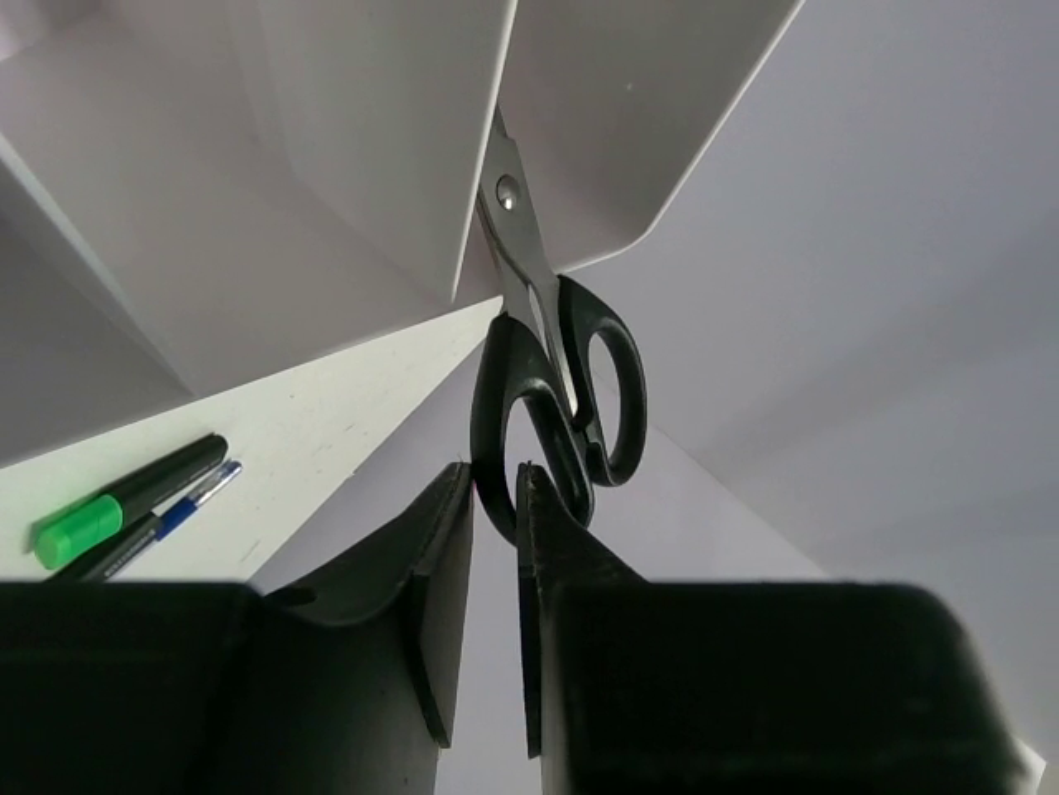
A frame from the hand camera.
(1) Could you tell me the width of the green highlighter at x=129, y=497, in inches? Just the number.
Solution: 0.9
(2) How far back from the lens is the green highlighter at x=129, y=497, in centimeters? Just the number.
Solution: 32.0
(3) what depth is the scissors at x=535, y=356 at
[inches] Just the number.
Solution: 6.2
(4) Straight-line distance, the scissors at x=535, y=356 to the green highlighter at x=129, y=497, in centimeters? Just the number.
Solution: 26.2
